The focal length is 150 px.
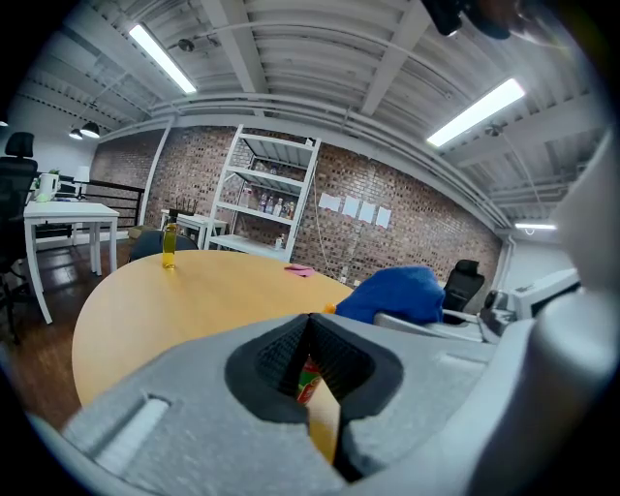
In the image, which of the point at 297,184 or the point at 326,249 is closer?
the point at 297,184

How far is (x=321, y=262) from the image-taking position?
7.340 ft

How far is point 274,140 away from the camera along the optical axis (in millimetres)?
1407

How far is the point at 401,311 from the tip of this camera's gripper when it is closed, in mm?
78

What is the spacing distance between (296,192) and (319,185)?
37.2cm

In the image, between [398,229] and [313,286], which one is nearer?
[313,286]

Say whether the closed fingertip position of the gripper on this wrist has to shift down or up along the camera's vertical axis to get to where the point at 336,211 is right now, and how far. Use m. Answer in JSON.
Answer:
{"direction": "up", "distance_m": 0.567}

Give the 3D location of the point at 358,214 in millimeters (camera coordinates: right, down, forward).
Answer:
(757, -478, 2145)

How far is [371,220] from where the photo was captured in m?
2.160

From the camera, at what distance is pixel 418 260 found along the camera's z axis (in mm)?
2285

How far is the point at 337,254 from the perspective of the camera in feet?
7.253

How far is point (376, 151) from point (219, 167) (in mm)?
2572

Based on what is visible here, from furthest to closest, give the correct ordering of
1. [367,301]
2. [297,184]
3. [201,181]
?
1. [201,181]
2. [297,184]
3. [367,301]

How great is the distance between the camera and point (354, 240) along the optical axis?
2.192 metres

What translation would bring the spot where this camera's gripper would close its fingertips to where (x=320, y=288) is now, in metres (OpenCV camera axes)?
(0.044, 0.151, 0.575)

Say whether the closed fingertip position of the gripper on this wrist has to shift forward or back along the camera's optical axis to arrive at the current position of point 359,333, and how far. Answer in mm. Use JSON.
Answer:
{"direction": "back", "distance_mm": 37}

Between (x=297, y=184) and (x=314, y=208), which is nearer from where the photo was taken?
(x=297, y=184)

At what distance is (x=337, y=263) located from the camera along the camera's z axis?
7.303ft

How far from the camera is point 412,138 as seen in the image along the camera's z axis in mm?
1771

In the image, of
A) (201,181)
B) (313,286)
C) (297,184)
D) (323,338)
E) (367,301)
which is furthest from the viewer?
(201,181)

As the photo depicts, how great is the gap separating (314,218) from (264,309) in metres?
1.866

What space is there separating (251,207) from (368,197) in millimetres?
1812

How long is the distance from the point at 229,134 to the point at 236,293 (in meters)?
2.782

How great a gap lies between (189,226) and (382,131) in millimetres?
2939

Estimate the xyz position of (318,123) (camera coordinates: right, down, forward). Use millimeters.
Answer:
(139, -1935, 1911)

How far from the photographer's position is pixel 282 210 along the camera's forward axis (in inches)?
68.60

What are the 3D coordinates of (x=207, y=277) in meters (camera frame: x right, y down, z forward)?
(-0.356, 0.112, 0.447)
